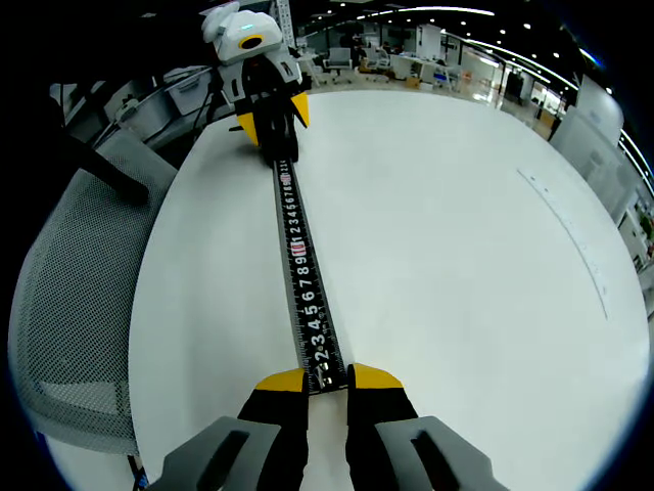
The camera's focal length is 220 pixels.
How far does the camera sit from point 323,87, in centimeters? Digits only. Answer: 277.1
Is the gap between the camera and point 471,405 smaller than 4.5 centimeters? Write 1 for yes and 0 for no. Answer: 0
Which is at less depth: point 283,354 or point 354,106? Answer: point 283,354
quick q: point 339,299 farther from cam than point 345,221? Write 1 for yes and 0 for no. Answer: 0
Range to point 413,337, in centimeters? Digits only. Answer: 13.4
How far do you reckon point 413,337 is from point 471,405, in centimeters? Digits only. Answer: 7.3
